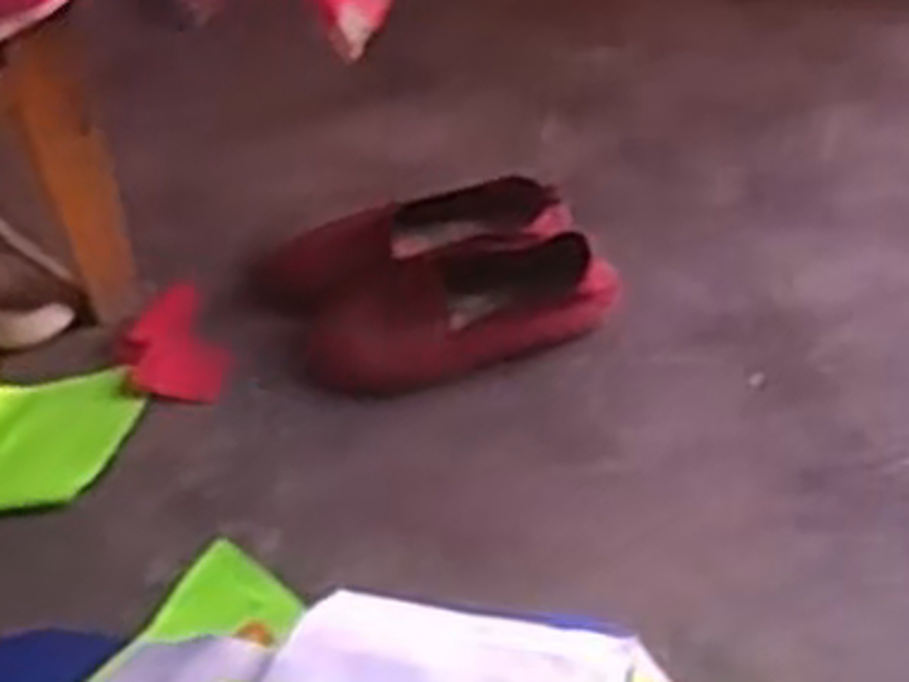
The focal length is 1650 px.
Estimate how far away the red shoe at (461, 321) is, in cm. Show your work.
Edge pixels: (304, 354), (612, 266)
Real span across the view ≈ 24.2 cm
Apparent span = √((612 − 304)² + (354 − 266)²) = 320 px
Distance = focal length × real span / apparent span = 1650 × 24.2 / 320 = 124.8 cm
